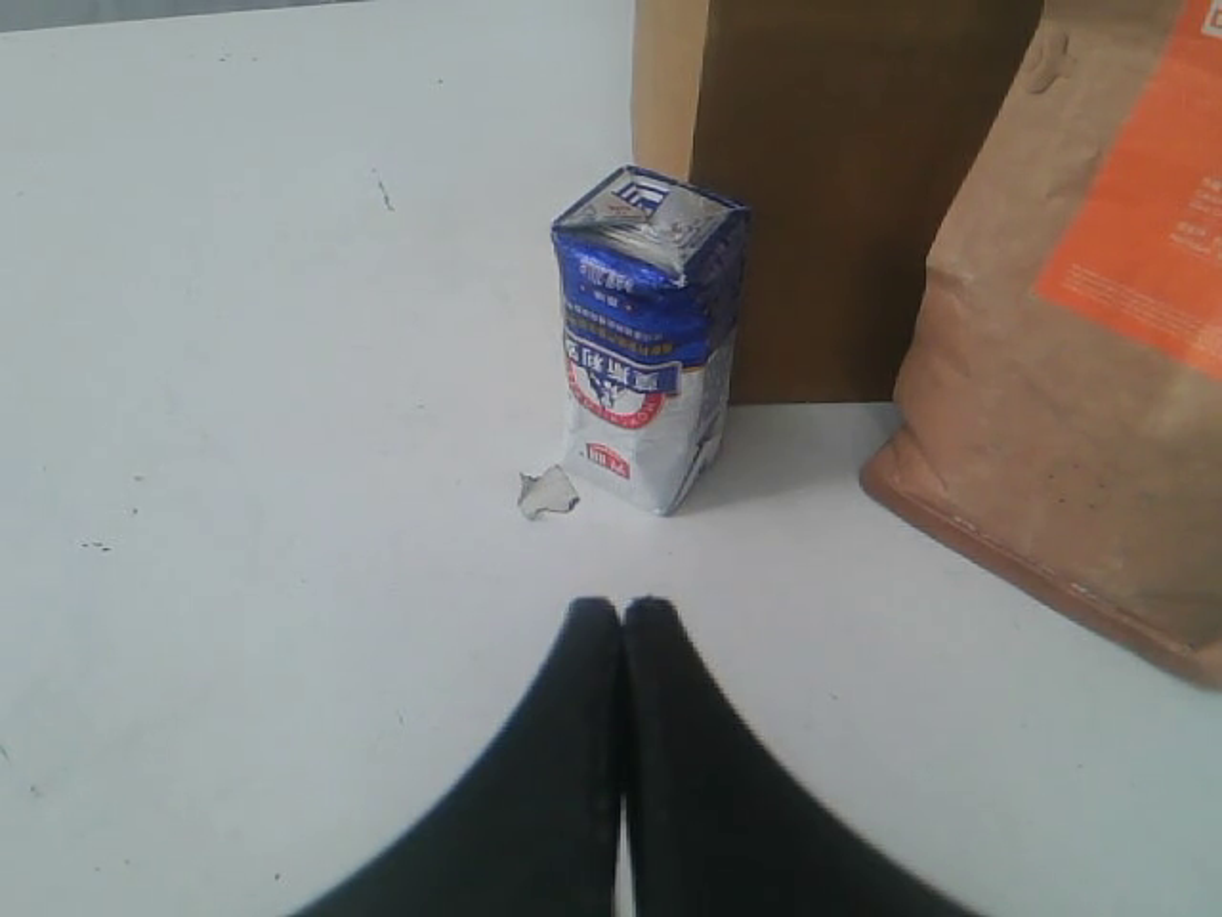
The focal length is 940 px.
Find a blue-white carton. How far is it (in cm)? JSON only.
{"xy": [646, 335], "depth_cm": 26.2}
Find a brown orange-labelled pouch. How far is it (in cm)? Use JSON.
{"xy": [1089, 306], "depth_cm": 24.7}
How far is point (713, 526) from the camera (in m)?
0.315
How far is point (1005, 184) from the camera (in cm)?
25.4
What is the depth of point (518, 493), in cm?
32.3
